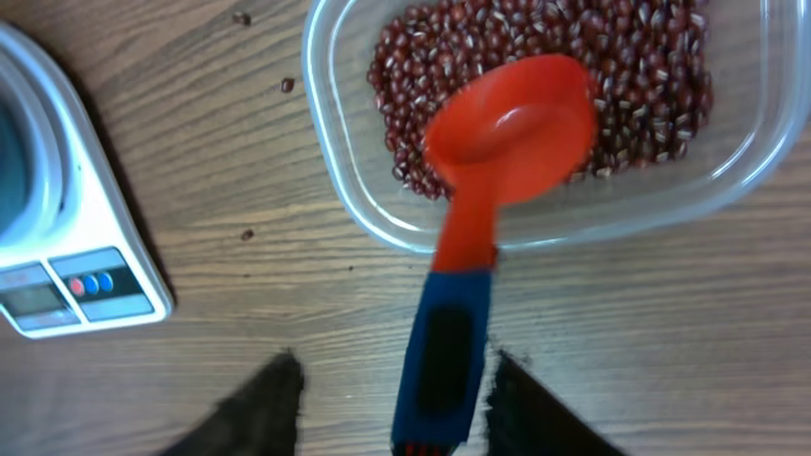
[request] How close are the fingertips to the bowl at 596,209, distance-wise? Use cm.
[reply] 10.7
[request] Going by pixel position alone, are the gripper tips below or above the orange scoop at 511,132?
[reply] below
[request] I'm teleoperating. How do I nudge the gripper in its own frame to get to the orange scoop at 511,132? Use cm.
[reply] right by 3.9, then up by 4.0, then forward by 7.8
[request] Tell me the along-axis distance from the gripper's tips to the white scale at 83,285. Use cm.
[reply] 17.4
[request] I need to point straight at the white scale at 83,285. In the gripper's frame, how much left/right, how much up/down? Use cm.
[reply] left by 23.0, then down by 8.9
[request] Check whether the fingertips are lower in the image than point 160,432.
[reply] no
